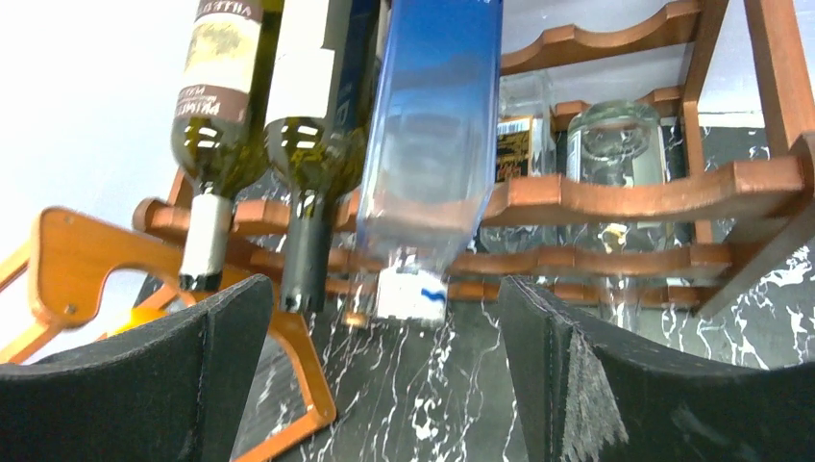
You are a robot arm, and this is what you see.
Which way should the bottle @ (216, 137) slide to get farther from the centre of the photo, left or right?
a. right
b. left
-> b
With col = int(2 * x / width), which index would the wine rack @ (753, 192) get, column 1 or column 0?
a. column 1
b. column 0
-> a
